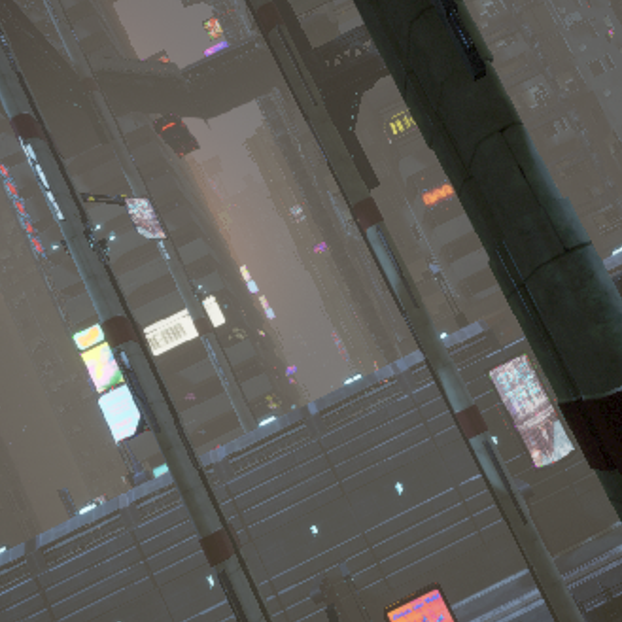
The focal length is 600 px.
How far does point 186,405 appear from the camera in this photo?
162ft

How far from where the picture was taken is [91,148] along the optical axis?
52.9 m

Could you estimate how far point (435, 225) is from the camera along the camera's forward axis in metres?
47.5

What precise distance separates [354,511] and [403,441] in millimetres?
5004

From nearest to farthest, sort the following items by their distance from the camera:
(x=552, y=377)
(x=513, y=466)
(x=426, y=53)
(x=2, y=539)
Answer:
(x=426, y=53) < (x=552, y=377) < (x=513, y=466) < (x=2, y=539)

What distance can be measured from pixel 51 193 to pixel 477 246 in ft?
101

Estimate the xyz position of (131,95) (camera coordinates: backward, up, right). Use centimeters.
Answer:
(-4832, 1553, -1283)

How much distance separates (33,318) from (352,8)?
5432 centimetres

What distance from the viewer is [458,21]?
7.61 m

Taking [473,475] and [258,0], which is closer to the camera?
[258,0]

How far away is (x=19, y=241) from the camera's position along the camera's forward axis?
82.4 meters

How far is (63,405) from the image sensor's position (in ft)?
256

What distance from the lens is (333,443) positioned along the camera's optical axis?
114 ft

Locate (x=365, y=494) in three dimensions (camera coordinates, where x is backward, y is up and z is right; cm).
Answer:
(-3417, -1080, 332)

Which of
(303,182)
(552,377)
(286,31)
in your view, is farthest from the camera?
(303,182)

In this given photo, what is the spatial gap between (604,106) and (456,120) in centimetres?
4948

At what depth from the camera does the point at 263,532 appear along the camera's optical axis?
34.2m

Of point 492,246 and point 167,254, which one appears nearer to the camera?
point 492,246

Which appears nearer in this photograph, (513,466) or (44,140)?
(44,140)

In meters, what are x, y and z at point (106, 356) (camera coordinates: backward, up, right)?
(-24.66, -1.94, -7.81)

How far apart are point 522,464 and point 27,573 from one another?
29.5 meters

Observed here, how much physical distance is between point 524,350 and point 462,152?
27.9m

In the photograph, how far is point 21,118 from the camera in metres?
26.1
